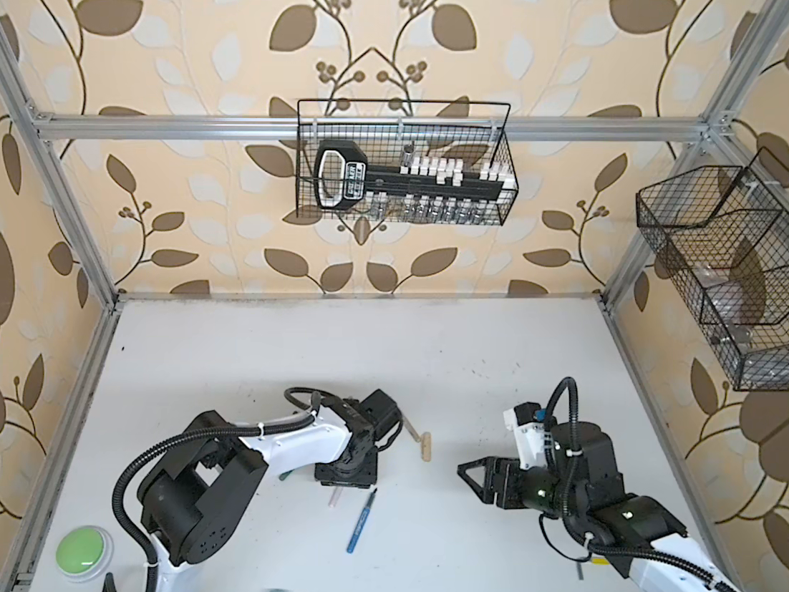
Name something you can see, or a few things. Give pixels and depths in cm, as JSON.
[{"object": "black socket tool set", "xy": [418, 189], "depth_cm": 85.8}]
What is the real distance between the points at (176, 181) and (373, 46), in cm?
44.2
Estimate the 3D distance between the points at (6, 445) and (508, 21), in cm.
106.9
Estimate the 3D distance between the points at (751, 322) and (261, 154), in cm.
88.6
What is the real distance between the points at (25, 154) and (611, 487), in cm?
107.3
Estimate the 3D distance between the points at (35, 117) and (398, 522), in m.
0.939
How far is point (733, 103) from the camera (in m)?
0.876
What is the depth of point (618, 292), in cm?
121.0
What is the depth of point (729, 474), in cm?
90.7
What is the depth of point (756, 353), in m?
0.634
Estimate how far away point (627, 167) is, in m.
1.007
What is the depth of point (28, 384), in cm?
95.2
